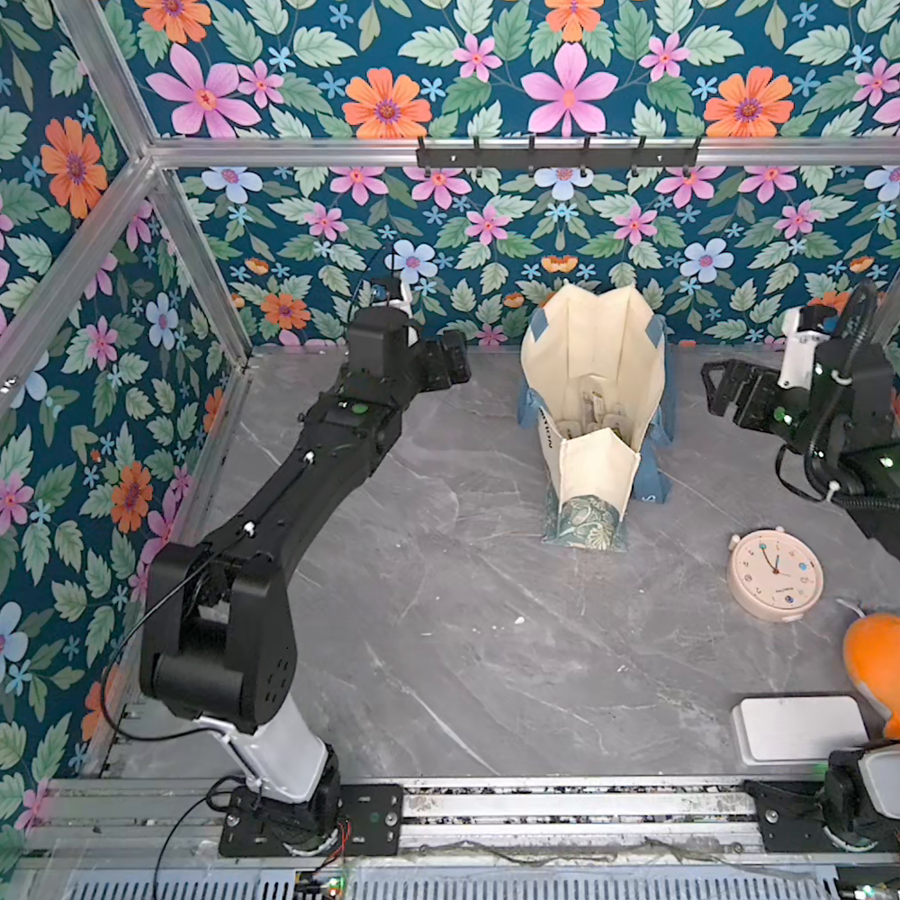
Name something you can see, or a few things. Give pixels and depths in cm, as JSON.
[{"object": "pink round alarm clock", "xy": [776, 573], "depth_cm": 92.5}, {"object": "white rectangular box", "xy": [770, 730], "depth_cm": 78.5}, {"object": "black hook rail", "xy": [510, 157], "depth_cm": 93.9}]
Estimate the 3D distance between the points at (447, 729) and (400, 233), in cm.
74.1
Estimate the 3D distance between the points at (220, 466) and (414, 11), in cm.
74.9
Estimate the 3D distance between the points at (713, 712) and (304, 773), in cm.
49.6
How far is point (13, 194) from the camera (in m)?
0.73
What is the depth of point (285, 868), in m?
0.73
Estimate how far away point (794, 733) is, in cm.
77.7
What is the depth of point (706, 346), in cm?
127.6
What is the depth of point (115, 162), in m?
0.91
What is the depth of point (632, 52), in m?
0.86
